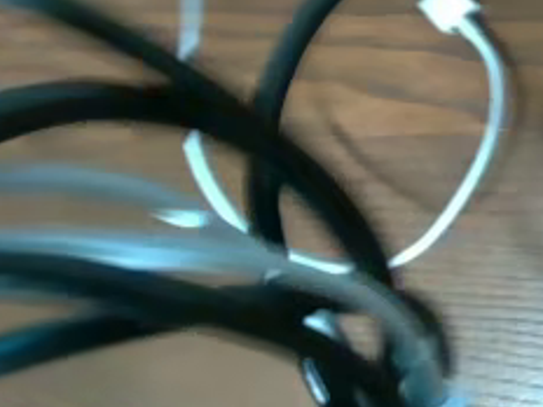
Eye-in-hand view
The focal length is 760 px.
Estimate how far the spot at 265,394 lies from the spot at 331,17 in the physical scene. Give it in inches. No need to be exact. 6 in
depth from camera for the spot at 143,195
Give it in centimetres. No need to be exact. 36 cm
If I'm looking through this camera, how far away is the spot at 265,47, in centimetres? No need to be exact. 31 cm
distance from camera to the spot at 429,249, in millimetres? 262 mm
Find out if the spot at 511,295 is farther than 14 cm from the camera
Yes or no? yes
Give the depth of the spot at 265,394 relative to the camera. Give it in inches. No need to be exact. 13 in
